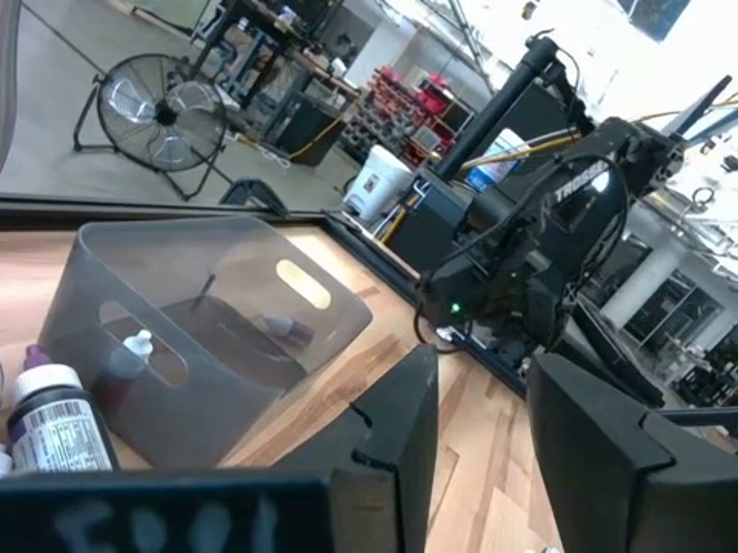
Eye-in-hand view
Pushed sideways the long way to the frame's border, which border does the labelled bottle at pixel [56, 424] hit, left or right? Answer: right
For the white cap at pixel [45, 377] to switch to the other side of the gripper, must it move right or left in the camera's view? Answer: right
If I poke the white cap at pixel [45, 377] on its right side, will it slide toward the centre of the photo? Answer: no
